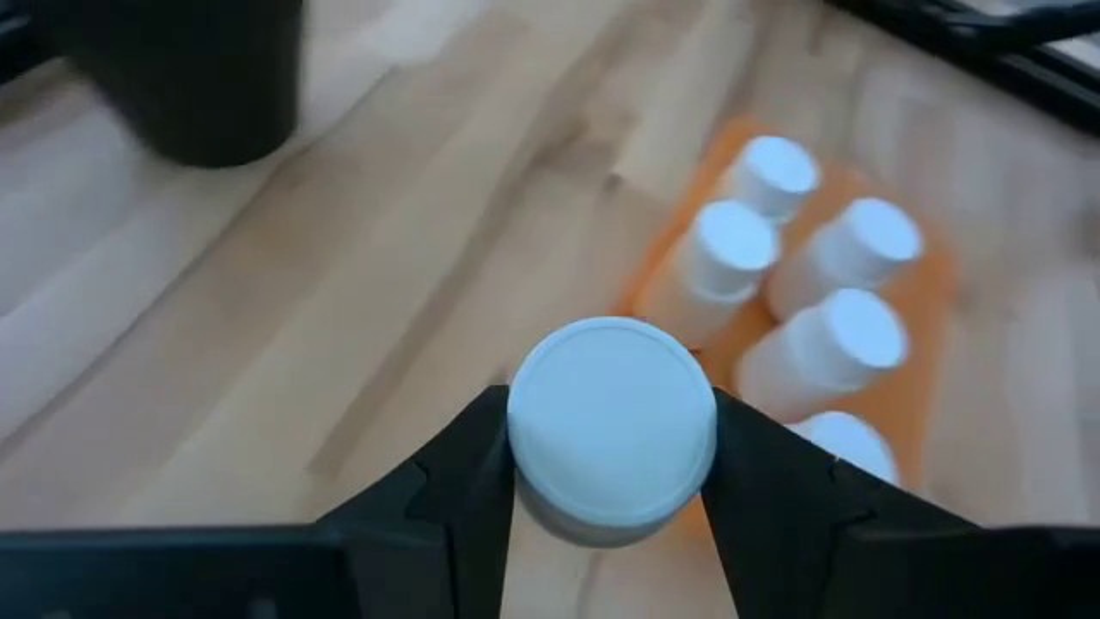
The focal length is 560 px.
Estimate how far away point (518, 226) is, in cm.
31.6
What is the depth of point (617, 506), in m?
0.10
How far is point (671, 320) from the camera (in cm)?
26.0
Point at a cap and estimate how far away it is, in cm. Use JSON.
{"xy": [612, 418], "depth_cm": 10.1}
